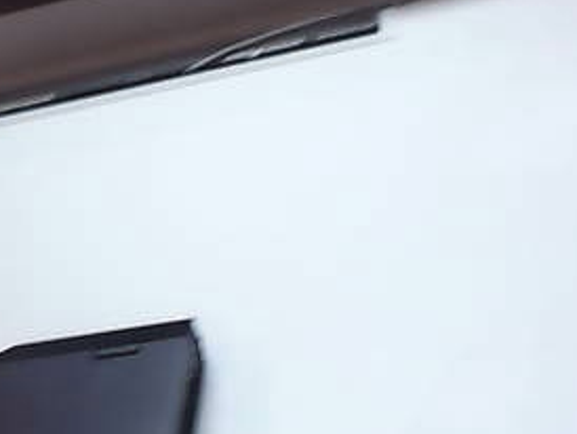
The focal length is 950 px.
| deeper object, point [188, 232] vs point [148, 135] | Point [148, 135] |
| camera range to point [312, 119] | 24.9 in |
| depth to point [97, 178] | 25.3 in |
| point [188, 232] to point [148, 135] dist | 5.6 in |
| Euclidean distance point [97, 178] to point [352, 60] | 7.9 in |
